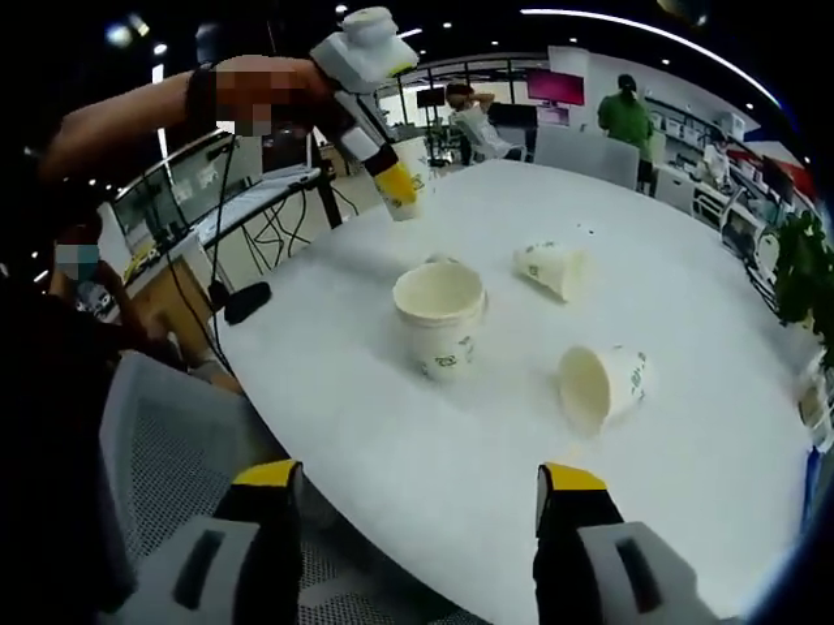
The span of the white paper cup at (441, 296) from edge to edge is 63 mm.
The camera sees the white paper cup at (441, 296) at a depth of 221 mm.
